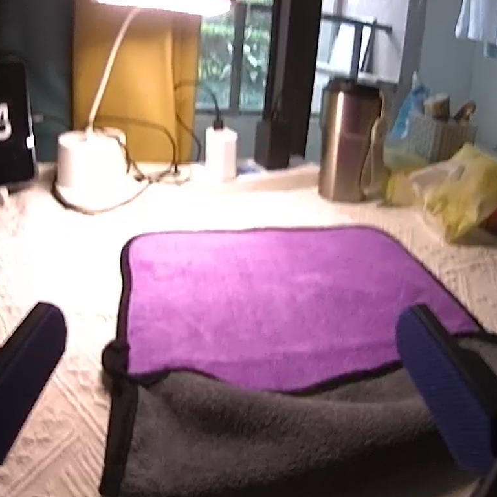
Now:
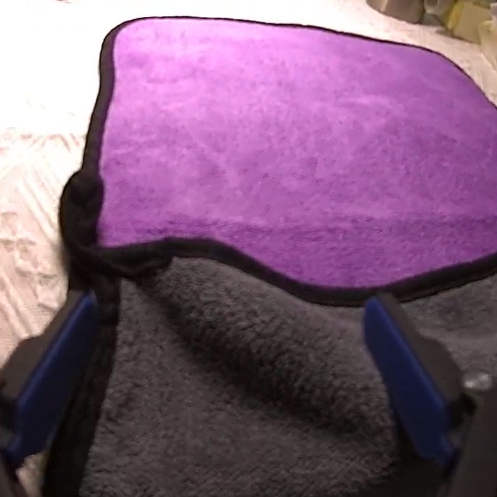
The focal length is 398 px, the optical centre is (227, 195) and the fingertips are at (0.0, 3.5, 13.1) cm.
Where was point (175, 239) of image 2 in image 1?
[173, 367]
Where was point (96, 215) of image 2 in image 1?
[126, 357]
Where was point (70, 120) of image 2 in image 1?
[105, 304]
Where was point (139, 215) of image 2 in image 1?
[152, 357]
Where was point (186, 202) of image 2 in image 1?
[180, 350]
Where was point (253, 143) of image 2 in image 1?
[221, 315]
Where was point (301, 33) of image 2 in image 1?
[259, 235]
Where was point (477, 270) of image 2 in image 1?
[374, 373]
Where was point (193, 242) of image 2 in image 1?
[182, 368]
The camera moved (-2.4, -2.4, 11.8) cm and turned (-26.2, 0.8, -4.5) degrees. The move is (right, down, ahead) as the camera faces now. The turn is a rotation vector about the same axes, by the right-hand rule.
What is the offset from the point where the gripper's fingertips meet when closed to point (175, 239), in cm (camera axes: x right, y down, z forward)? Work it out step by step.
Same point in image 1: (173, 367)
Lens distortion: too large to triangulate
Estimated depth: about 13.7 cm
Right of the camera = (x - centre x) * depth / focal length = (175 - 227) * 13.7 / 398 = -1.8 cm
Down from the camera = (y - centre y) * depth / focal length = (239 - 195) * 13.7 / 398 = 1.5 cm
From the fingertips = (right, down, depth) - fingertips = (-1.8, 1.5, 13.7) - (0.0, 3.5, 13.1) = (-1.8, -2.0, 0.6) cm
Between the fingers? maybe
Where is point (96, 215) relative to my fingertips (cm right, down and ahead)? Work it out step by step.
Same point in image 1: (126, 357)
Lens distortion: too large to triangulate
Estimated depth: about 14.9 cm
Right of the camera: about -5.1 cm
Down from the camera: about 0.8 cm
From the fingertips = (right, down, depth) - fingertips = (-5.1, 0.8, 14.9) - (0.0, 3.5, 13.1) = (-5.1, -2.7, 1.8) cm
Between the fingers? no
